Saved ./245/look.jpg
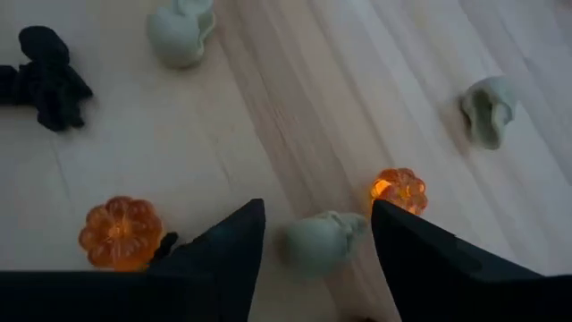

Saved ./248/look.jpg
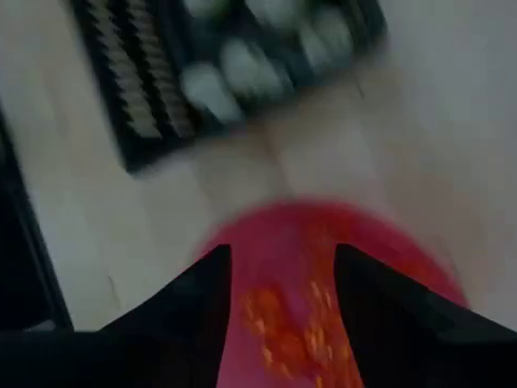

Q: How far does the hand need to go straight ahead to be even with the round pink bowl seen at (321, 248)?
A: 4.2 centimeters
